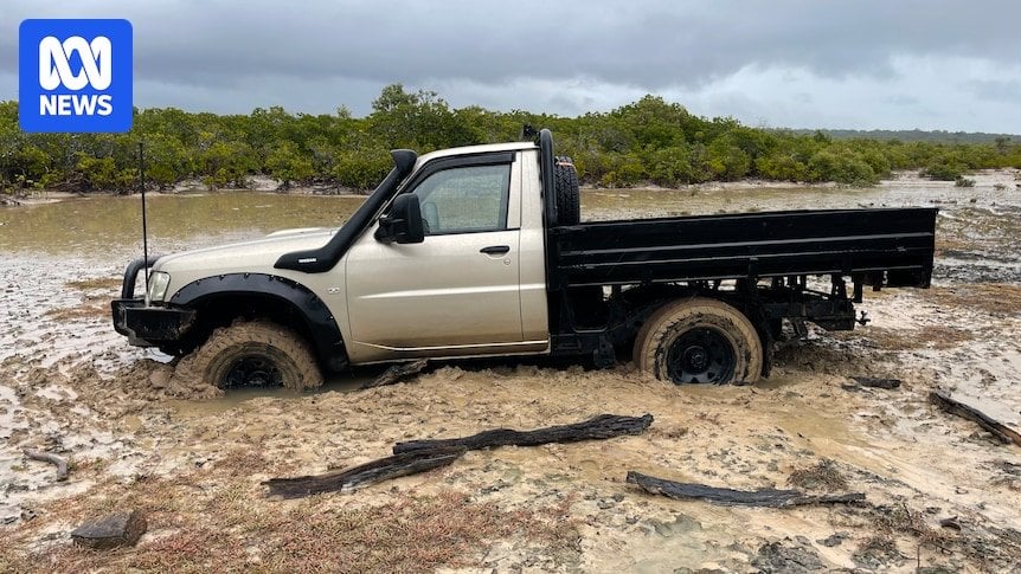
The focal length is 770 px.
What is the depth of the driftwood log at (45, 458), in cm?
463.7
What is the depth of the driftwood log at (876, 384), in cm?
615.2
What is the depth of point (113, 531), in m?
3.498
